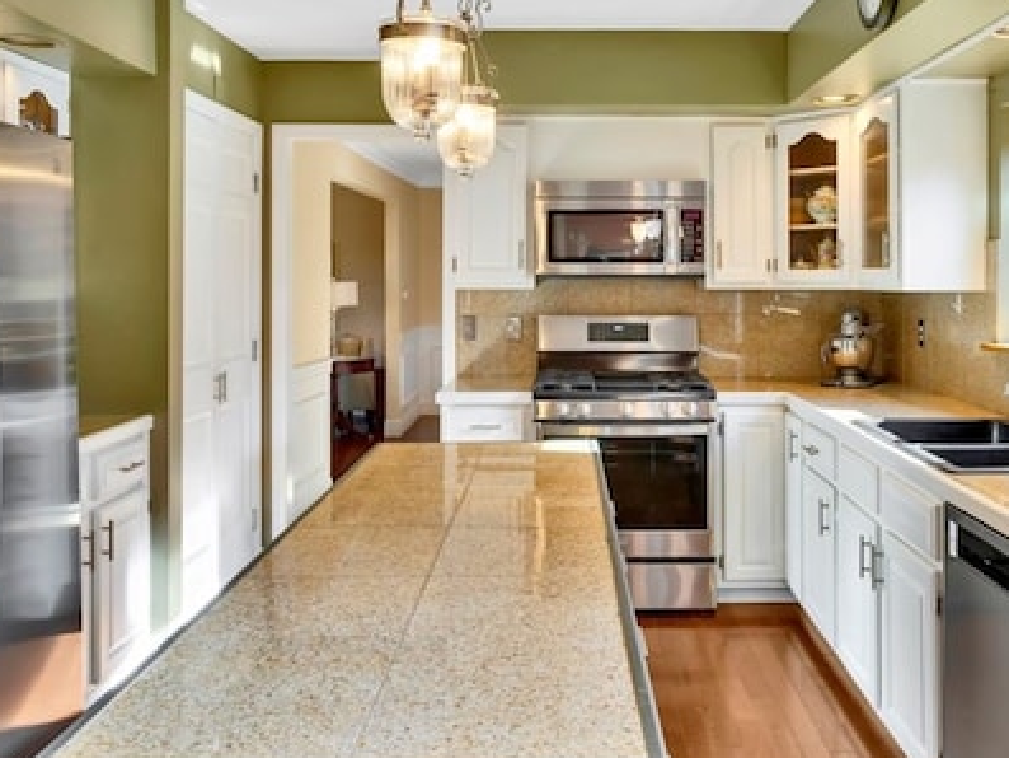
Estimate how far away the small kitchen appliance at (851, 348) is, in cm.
408.2
